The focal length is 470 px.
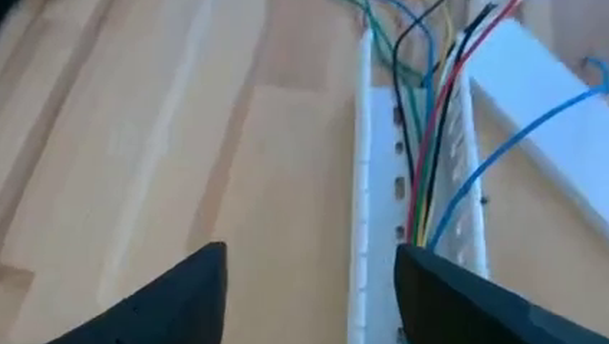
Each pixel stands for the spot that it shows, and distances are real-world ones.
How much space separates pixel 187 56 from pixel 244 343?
0.625 ft

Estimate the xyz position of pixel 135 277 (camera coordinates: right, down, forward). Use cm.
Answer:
(-9.2, 5.7, 24.5)

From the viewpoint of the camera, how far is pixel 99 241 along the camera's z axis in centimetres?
25.6

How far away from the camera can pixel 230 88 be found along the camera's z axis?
300 millimetres

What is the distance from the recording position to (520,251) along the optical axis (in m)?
0.26

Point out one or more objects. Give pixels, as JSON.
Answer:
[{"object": "cables", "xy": [427, 140]}]

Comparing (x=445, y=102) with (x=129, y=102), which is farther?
(x=129, y=102)

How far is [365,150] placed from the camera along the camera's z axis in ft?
0.88

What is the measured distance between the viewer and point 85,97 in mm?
307

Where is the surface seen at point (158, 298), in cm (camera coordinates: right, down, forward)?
(-2.3, 2.0, 7.2)

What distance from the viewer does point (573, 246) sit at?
25.9 cm

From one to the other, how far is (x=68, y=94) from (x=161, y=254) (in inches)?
5.52

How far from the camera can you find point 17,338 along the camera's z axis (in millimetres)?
226

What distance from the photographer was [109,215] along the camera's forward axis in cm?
26.4

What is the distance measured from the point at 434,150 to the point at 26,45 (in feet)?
0.97

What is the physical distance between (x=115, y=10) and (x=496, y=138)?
0.904 feet
